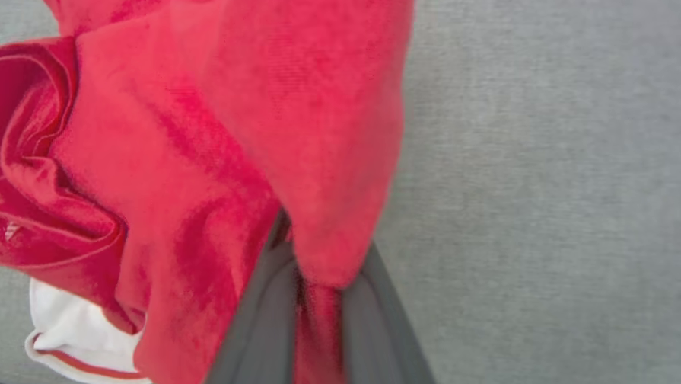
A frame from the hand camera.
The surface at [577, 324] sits 0.152 meters from the camera.
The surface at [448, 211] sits 0.159 meters from the camera.
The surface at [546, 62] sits 0.156 meters from the camera.
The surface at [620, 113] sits 0.153 meters from the camera.
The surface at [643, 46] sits 0.154 meters from the camera.
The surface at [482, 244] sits 0.158 meters from the camera.
